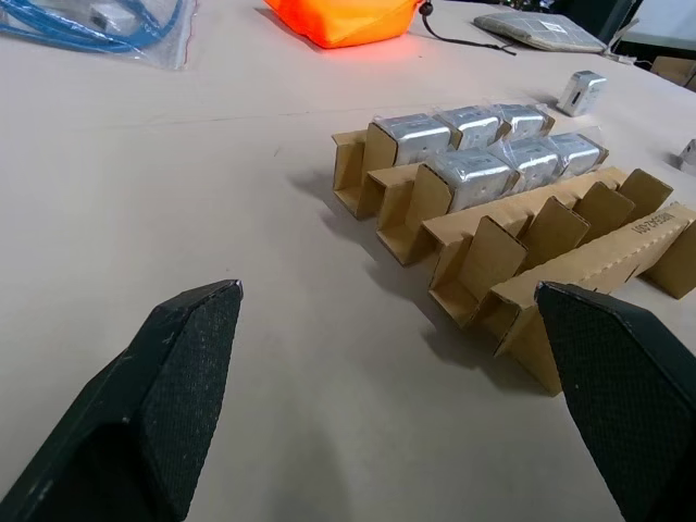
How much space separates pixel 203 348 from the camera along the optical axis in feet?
0.26

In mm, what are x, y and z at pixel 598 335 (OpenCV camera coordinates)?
(46, 13, 79)

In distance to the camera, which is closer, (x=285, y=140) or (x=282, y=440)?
(x=282, y=440)

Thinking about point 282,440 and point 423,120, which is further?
point 423,120

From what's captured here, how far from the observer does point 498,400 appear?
0.17 m

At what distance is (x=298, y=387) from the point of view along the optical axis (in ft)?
0.50

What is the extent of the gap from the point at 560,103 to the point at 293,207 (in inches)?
14.63

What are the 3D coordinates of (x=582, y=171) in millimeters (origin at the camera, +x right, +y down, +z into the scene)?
(146, -58, 264)

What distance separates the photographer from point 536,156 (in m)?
0.24

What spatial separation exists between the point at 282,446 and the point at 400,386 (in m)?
0.05

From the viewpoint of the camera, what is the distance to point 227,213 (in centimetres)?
21.9

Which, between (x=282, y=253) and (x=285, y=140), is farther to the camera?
(x=285, y=140)

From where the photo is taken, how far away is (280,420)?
0.14m

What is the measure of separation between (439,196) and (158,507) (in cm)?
17.1

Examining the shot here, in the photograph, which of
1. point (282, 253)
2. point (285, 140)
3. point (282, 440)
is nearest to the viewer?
point (282, 440)

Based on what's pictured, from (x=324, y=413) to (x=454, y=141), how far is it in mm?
173

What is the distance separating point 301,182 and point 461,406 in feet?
0.51

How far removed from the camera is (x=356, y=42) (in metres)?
0.47

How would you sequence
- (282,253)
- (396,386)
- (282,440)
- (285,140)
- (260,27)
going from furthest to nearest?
(260,27)
(285,140)
(282,253)
(396,386)
(282,440)

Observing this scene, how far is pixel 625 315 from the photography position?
7.3 centimetres

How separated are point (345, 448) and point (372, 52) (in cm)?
44.3

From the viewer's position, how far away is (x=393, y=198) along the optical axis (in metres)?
0.21

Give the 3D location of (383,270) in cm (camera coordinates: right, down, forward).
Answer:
(1.8, 0.3, 21.6)
